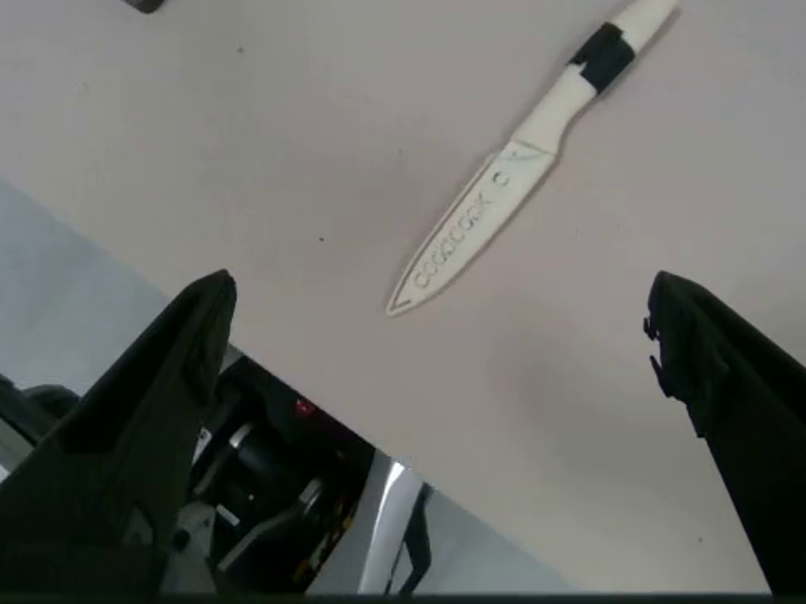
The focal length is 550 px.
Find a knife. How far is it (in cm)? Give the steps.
Location: (514, 168)
Endpoints: (509, 139), (547, 170)
Size in pixels = sqrt((547 - 509)^2 + (170 - 139)^2) = 49 px
Real size: about 2.3 cm
Depth = focal length * real size / size in pixels = 550 * 2.3 / 49 = 25.8 cm
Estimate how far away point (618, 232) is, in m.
0.250
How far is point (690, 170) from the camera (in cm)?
24.6
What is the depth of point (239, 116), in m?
0.292
